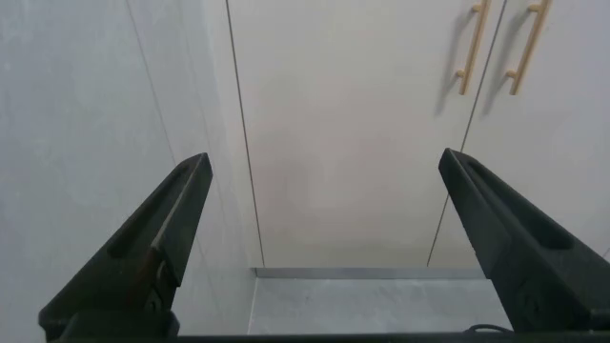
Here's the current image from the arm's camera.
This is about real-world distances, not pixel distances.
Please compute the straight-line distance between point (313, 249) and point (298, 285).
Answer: Approximately 13.5 cm
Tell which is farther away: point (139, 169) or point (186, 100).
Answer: Point (186, 100)
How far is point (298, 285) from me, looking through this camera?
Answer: Approximately 79.6 cm
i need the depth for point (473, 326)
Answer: Approximately 72.6 cm
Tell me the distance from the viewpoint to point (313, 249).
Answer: Approximately 72.6 cm
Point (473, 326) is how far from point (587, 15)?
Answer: Approximately 65.5 cm
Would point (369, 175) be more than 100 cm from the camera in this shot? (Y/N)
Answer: N
